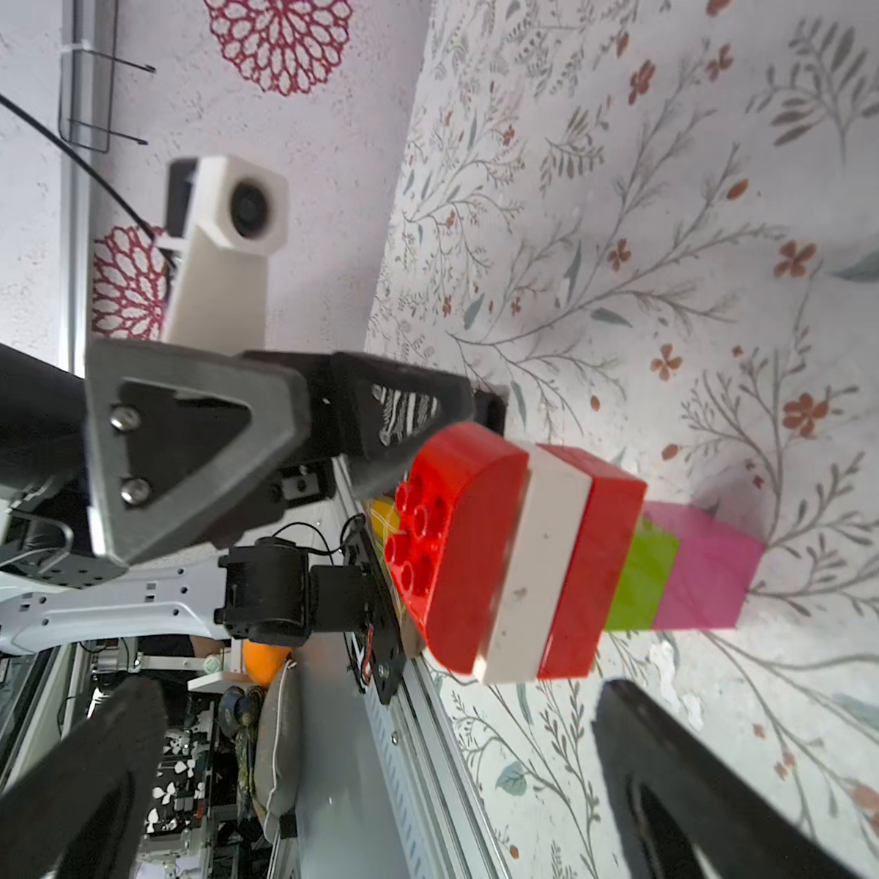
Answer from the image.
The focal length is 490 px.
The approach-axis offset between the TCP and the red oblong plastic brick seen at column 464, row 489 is 4.6 cm.
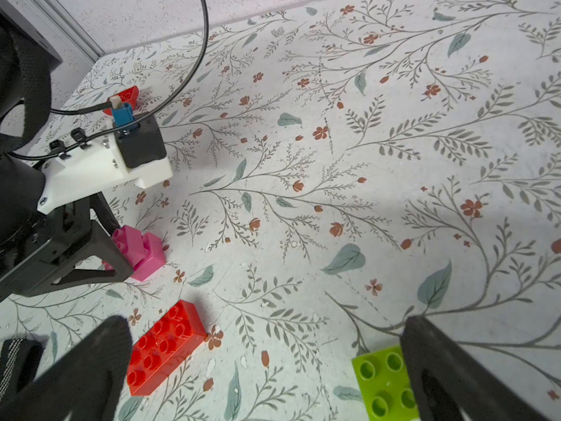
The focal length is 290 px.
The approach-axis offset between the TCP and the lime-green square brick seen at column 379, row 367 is 4.0 cm.
